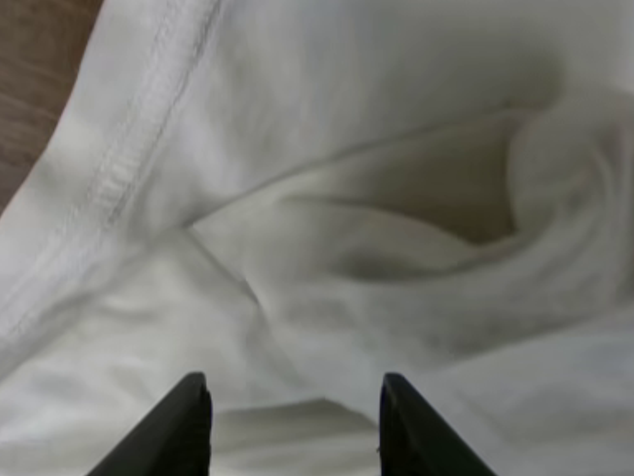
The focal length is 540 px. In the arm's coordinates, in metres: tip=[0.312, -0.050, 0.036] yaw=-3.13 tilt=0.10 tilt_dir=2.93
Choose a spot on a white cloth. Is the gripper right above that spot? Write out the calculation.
White cloth: pixel (527, 255)
Going straight down, the gripper lands at: (280, 269)
Gap right in the image ≈ 0.064 m
Gap up in the image ≈ 0.000 m
Image right, in the arm's axes = (cos(yaw), sin(yaw)) = (cos(-3.13), sin(-3.13)) = (-1.000, -0.012)
Image up, in the arm's axes = (-sin(yaw), cos(yaw)) = (0.012, -1.000)
Move = gap right × image right + gap up × image up = 0.064 × (-1.000, -0.012) + 0.000 × (0.012, -1.000) = (-0.064, -0.001) m
Target = tip + move = (0.312, -0.050) + (-0.064, -0.001) = (0.248, -0.051) m
Distance to move = √((-0.064)² + (-0.001)²) = 0.064 m
Lined up (within 0.02 m)? 0.064 ≥ 0.02, so no
